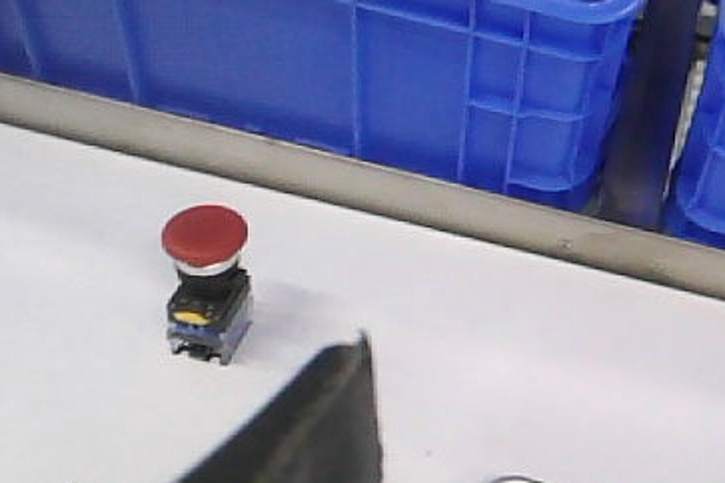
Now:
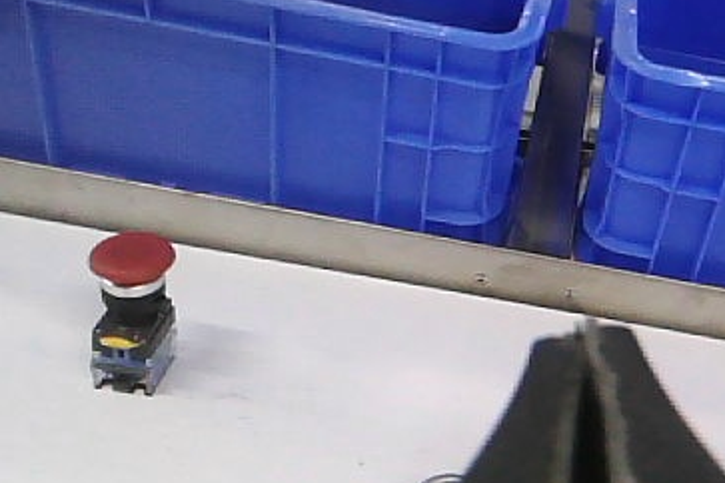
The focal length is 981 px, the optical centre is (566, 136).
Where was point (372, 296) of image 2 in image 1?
[453, 255]
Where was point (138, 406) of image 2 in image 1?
[213, 376]
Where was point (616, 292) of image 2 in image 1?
[705, 268]
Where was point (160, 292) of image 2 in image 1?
[234, 268]
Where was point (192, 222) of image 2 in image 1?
[274, 169]
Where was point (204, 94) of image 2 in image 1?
[284, 45]
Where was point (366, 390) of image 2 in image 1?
[440, 365]
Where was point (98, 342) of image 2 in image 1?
[173, 315]
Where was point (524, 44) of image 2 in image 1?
[621, 16]
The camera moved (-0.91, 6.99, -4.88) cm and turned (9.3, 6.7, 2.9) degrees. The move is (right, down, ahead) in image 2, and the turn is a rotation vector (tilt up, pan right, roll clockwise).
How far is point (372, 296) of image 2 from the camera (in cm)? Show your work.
Same point in image 1: (453, 255)
Lens distortion: small
Without the rotation = (453, 255) rotated by (-9.3, -6.7, -2.9) degrees = (339, 435)
Parallax in y = 435 - 296 = 139 px
Pixels from centre = 435 - 136 = 299 px
Depth = (focal length * move down - pixels from centre * move ahead) / parallax = (981 * 6.99 - 299 * (-4.88)) / 139 = (6857.19 - (-1459.12)) / 139 = 8316.31 / 139 = 59.8 cm
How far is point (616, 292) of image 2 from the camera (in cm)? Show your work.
Same point in image 1: (705, 268)
Lens distortion: small
Without the rotation = (705, 268) rotated by (-9.3, -6.7, -2.9) degrees = (603, 429)
Parallax in y = 429 - 292 = 137 px
Pixels from centre = 429 - 136 = 293 px
Depth = (focal length * move down - pixels from centre * move ahead) / parallax = (981 * 6.99 - 293 * (-4.88)) / 137 = (6857.19 - (-1429.84)) / 137 = 8287.03 / 137 = 60.5 cm
